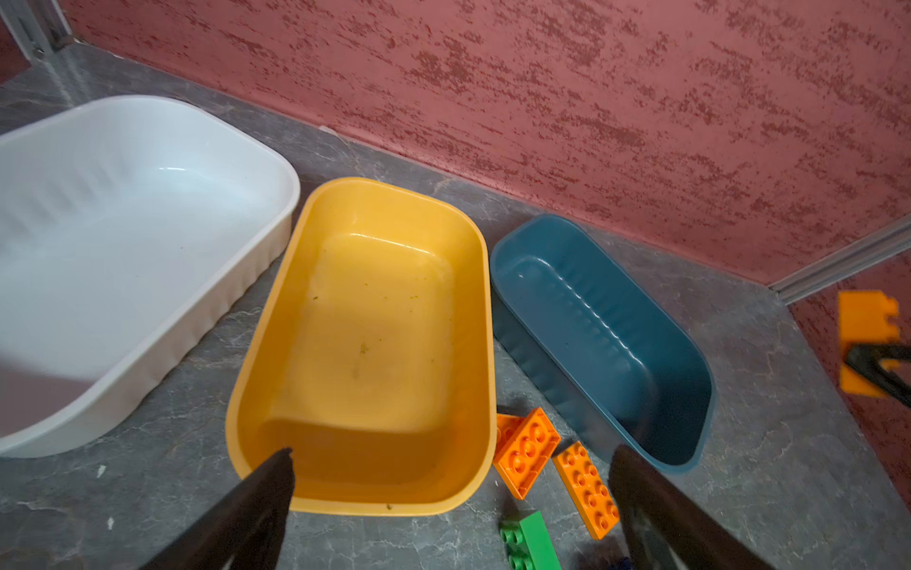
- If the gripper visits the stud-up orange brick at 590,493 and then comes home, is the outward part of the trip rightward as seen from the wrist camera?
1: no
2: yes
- 2
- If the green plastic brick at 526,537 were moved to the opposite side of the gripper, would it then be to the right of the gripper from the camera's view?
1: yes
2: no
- 2
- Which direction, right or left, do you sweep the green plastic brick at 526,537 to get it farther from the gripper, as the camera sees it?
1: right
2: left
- 1
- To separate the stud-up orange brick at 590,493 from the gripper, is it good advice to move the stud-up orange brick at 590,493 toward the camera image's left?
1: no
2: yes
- 1
